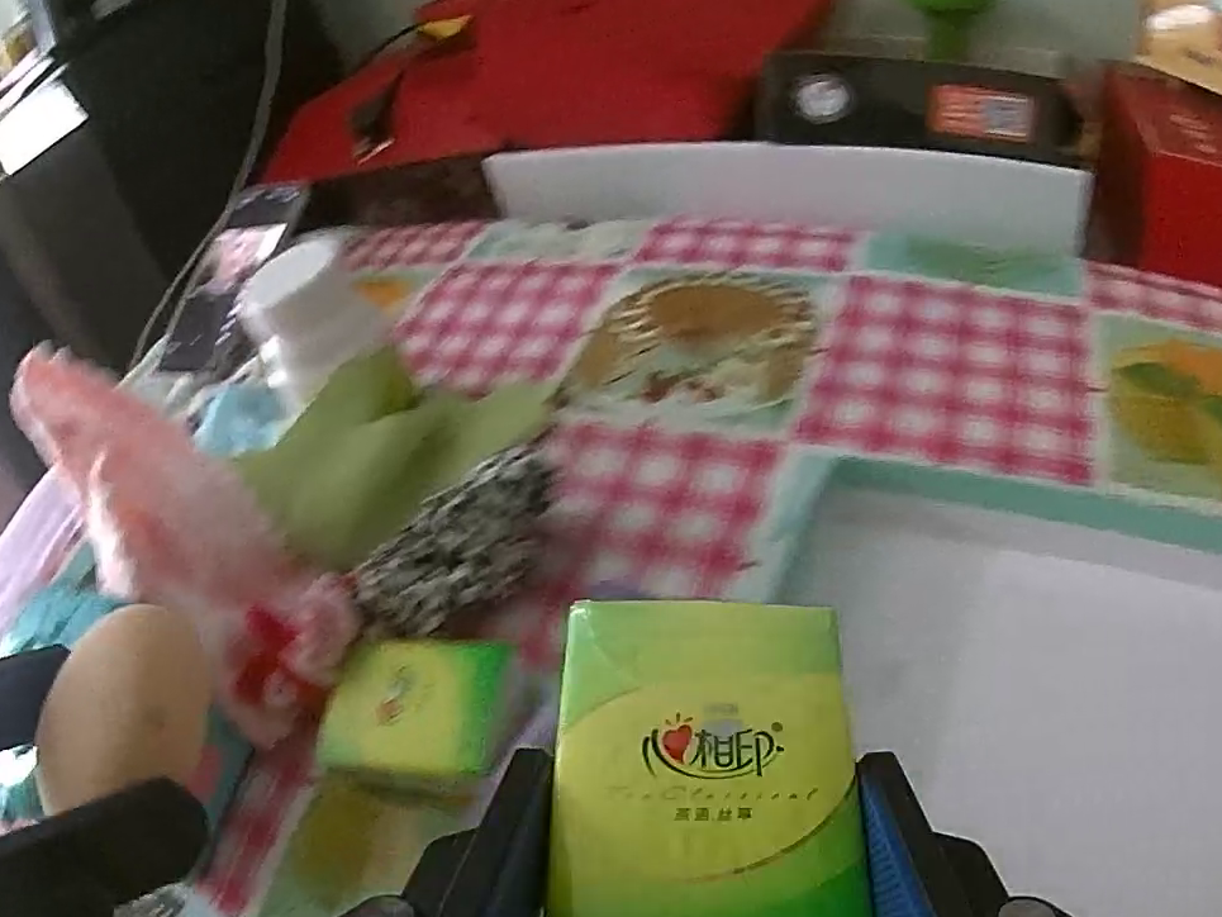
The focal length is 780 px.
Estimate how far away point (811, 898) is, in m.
0.098
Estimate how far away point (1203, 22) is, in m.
0.379
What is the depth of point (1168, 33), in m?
0.412
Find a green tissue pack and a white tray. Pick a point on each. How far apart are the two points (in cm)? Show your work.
Green tissue pack: at (708, 793), depth ≈ 10.5 cm
White tray: at (1164, 685), depth ≈ 21.2 cm
Gap in the image plane ≈ 14.6 cm
Depth gap = 21.2 − 10.5 = 10.7 cm
Total distance = √(gap in the image plane² + depth gap²) = √(14.6² + 10.7²) = 18.1 cm
